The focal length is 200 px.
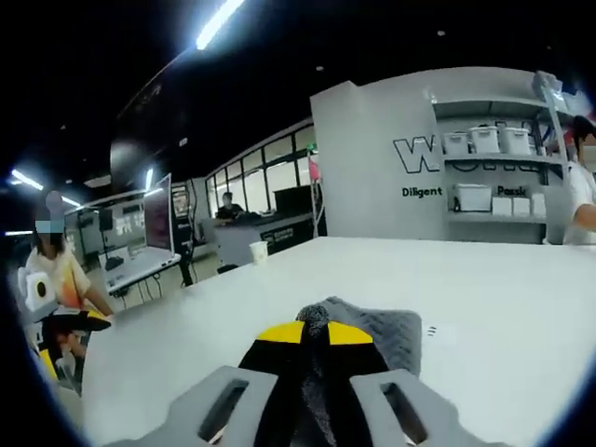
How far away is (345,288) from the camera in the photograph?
1.631ft

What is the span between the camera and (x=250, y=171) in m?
4.99

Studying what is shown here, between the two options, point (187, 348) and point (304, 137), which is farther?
point (304, 137)

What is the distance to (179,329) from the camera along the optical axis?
34.8 cm

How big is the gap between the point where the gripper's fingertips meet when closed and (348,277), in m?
0.46

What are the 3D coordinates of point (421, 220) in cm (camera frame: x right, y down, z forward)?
(142.7, -14.7, 219.2)

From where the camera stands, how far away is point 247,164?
16.453ft

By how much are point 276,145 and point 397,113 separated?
2.91 metres

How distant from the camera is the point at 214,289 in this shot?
1.896 ft

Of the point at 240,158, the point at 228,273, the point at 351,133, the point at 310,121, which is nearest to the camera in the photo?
the point at 228,273

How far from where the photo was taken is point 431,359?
8.02 inches

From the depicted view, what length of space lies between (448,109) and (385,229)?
1.76 metres

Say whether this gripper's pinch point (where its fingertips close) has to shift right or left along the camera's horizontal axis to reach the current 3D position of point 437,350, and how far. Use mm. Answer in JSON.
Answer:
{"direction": "right", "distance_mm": 191}

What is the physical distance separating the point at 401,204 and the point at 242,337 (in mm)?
2459

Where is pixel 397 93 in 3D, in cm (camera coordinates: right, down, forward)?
(118.6, -184.4, 194.8)

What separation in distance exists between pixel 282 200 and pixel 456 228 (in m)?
3.17

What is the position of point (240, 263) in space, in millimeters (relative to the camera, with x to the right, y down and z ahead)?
(-943, 437, 2625)

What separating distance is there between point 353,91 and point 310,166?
1.30 m

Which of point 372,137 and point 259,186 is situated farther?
point 259,186

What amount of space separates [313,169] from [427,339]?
8.651ft

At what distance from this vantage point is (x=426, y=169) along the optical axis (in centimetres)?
201.5

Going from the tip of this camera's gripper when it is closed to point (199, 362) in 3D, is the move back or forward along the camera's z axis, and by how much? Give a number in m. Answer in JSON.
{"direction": "forward", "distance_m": 0.125}

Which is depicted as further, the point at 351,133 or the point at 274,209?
the point at 274,209

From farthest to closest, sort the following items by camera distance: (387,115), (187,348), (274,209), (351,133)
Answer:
(274,209) → (351,133) → (387,115) → (187,348)

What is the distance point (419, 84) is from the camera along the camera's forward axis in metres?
1.71

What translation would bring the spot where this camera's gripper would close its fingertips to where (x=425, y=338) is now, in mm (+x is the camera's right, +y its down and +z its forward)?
(187, 125, 127)

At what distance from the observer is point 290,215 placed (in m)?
2.84
